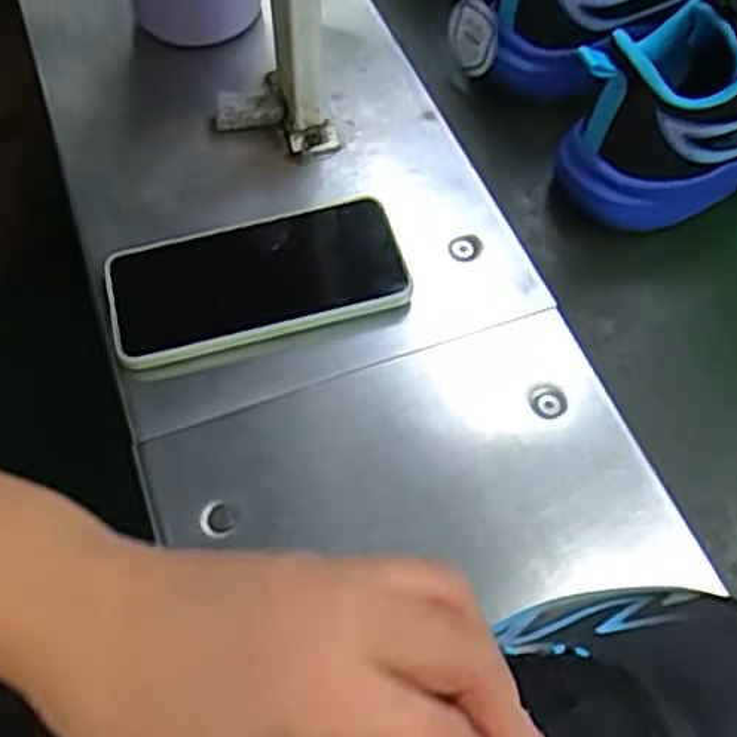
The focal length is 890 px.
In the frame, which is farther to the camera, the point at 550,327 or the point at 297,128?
the point at 297,128

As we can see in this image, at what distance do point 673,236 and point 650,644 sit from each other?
28.3 cm

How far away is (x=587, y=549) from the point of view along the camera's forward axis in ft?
1.396

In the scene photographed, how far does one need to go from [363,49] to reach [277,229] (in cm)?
17.5

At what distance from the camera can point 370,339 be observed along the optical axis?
19.40 inches

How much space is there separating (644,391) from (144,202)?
309mm

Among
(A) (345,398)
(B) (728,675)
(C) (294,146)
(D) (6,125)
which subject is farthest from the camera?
(D) (6,125)

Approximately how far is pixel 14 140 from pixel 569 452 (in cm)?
97.9

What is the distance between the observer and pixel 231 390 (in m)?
0.473

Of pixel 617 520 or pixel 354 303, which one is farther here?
pixel 354 303

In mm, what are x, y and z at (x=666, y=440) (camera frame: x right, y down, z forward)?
(158, 38, 480)

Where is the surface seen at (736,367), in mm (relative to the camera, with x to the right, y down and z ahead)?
(206, -1, 505)

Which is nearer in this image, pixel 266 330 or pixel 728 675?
pixel 728 675

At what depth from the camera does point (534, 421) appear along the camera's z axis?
18.25 inches

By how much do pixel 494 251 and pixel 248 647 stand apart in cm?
34.0

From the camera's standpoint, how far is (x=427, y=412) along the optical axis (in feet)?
1.520

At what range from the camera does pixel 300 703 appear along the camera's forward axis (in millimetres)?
225

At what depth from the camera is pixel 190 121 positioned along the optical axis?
1.866ft

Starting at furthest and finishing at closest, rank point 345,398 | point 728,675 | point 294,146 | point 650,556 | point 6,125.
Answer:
1. point 6,125
2. point 294,146
3. point 345,398
4. point 650,556
5. point 728,675

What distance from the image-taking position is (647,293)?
53.0 centimetres

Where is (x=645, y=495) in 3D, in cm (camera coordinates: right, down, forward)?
(13.4, 6.1, 43.8)

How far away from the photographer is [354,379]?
47.3 centimetres
